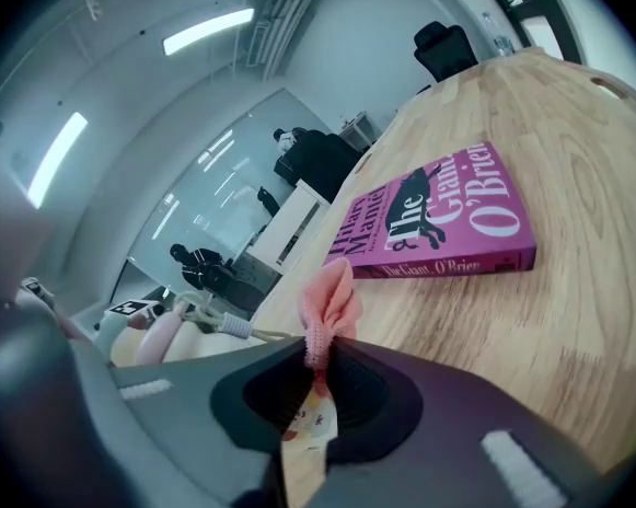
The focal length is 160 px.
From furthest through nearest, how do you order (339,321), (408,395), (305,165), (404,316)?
(305,165), (404,316), (339,321), (408,395)

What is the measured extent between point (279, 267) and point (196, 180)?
9.091 feet

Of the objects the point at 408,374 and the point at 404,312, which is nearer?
the point at 408,374

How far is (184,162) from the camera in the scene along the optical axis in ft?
6.868

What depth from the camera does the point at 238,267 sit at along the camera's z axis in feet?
8.350

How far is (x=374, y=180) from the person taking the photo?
0.373 meters

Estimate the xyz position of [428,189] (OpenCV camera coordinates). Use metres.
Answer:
(0.130, -0.076, 0.166)

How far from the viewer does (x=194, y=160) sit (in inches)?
85.26

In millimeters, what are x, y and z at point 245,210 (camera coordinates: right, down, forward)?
(-1235, -739, 2662)

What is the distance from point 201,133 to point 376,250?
11.487 ft

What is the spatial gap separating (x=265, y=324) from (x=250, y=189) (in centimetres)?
282.5

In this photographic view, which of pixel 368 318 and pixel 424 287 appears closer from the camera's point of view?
pixel 424 287

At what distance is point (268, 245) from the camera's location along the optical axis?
0.593 meters

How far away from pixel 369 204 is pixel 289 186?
298.7cm

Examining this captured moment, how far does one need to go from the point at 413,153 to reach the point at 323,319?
39.0 cm

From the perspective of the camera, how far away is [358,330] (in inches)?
6.75

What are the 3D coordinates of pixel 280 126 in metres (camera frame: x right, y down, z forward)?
(-0.741, -2.494, 2.738)

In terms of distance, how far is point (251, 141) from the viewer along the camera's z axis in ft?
8.360

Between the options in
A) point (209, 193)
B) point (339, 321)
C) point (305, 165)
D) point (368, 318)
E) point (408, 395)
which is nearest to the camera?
point (408, 395)

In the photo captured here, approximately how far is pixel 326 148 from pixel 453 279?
1182mm

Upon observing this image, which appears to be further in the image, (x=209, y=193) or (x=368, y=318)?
(x=209, y=193)

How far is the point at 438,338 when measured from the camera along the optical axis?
0.343 feet

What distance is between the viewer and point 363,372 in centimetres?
6.7
